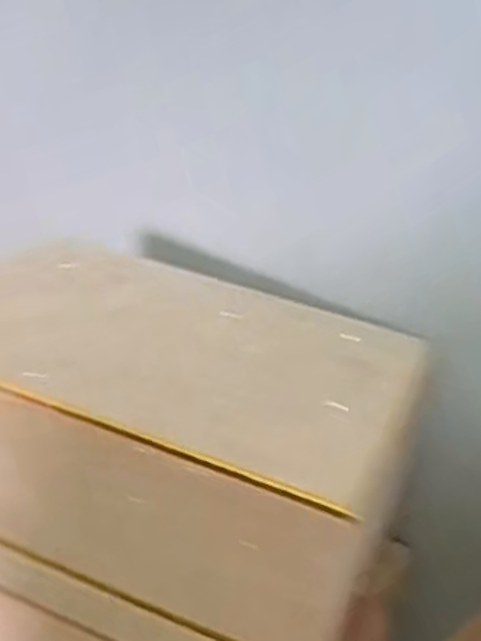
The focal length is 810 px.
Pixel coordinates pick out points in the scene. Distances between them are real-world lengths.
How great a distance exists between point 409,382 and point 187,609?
15.4 centimetres

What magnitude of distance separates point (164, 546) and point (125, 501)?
0.027m

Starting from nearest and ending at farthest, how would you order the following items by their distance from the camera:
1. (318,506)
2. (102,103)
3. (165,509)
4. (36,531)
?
(318,506) → (165,509) → (36,531) → (102,103)

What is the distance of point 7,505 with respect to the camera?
0.407 meters

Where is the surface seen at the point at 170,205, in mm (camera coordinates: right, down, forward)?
(-119, -194, 1378)

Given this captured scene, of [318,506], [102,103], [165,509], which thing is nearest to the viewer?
[318,506]

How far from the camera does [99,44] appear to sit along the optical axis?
40.19 inches

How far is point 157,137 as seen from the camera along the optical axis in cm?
121.1

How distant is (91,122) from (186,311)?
0.791 meters

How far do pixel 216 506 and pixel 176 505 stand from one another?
0.022m

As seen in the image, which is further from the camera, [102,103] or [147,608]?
[102,103]

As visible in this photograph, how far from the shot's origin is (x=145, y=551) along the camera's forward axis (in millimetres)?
377

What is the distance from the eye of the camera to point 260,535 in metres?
0.340

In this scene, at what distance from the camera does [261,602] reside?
0.358 metres

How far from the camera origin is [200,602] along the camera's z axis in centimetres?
37.7

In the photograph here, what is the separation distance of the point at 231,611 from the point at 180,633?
0.126 ft

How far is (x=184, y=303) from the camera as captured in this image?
44.6 centimetres

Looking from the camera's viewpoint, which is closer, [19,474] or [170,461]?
[170,461]

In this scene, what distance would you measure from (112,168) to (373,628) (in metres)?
0.990

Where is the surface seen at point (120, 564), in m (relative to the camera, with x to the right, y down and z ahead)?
(-0.057, 0.117, 0.388)

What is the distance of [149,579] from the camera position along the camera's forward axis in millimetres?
383

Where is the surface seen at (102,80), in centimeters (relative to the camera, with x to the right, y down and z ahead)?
(-18.4, -31.8, 108.3)

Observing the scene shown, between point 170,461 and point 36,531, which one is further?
point 36,531
